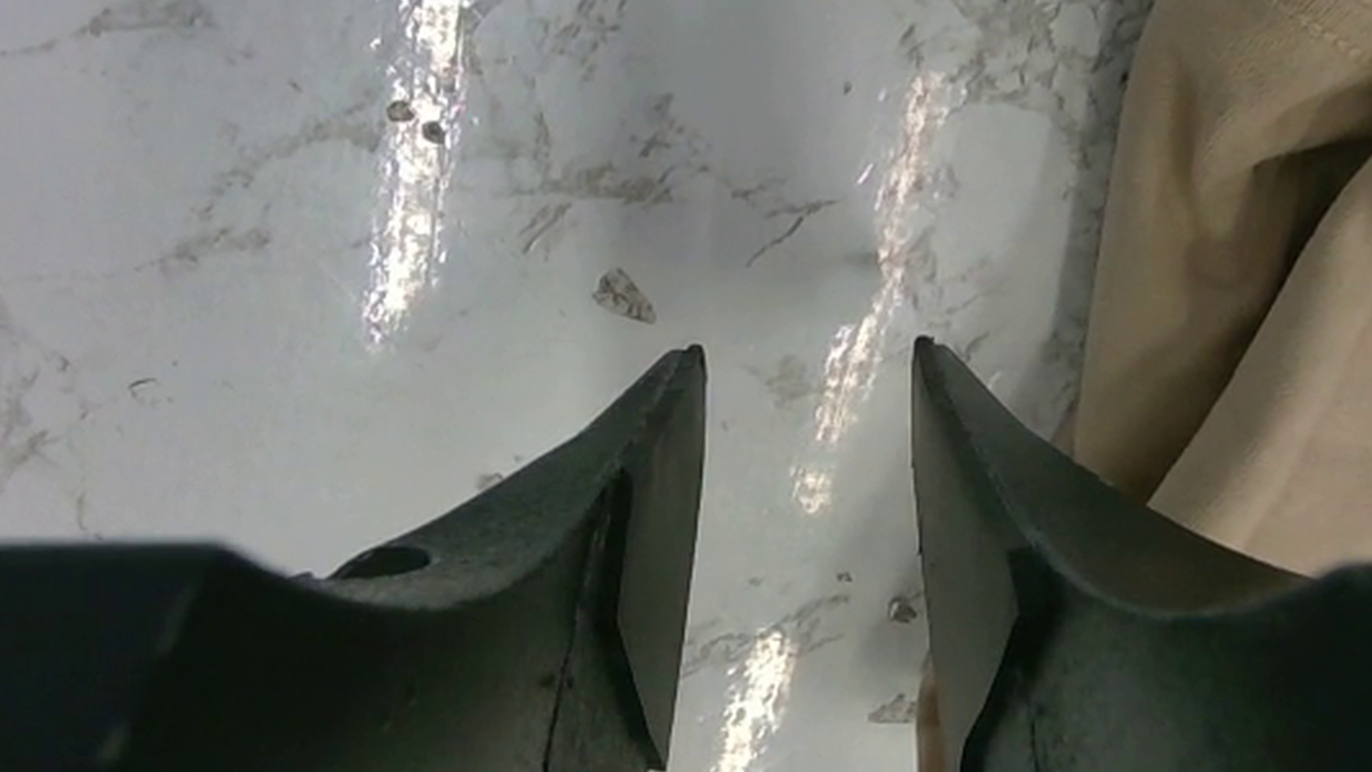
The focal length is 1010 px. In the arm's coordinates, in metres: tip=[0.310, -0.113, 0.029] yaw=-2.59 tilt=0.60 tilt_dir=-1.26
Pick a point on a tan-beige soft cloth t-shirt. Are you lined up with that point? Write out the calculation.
Tan-beige soft cloth t-shirt: pixel (1357, 330)
Where the gripper would land if lowered straight down: (785, 323)
Gap right in the picture ≈ 0.079 m
Gap up in the picture ≈ 0.008 m
Picture right, in the arm's axes = (cos(yaw), sin(yaw)) = (cos(-2.59), sin(-2.59)) = (-0.852, -0.524)
Picture up, in the arm's axes = (-sin(yaw), cos(yaw)) = (0.524, -0.852)
Move = gap right * picture right + gap up * picture up = 0.079 * (-0.852, -0.524) + 0.008 * (0.524, -0.852) = (-0.063, -0.048) m
Goal = tip + move = (0.310, -0.113) + (-0.063, -0.048) = (0.247, -0.161) m
Length of the move = sqrt((-0.063)^2 + (-0.048)^2) = 0.079 m
Lined up (within 0.02 m)? 0.079 >= 0.02, so no
